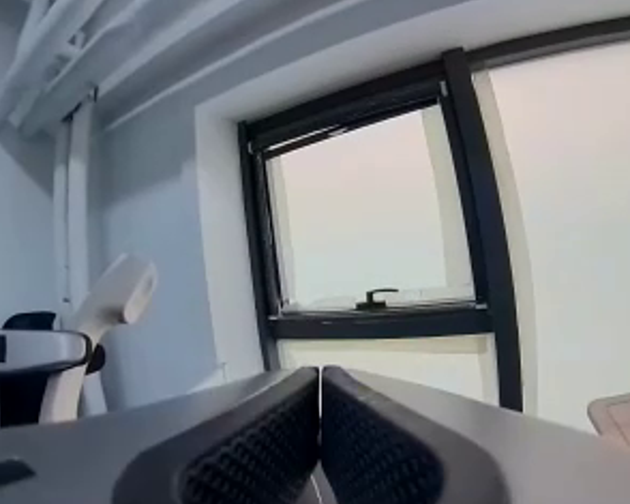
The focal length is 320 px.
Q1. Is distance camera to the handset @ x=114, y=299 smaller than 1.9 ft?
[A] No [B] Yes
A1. B

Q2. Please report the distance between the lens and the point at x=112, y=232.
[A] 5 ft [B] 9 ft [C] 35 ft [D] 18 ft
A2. A

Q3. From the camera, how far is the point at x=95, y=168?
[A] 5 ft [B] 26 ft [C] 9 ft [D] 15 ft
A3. A

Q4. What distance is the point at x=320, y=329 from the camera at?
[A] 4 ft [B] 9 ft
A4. A

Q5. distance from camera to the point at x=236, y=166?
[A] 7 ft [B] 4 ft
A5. B

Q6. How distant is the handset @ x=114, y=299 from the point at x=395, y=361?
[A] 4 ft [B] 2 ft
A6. A

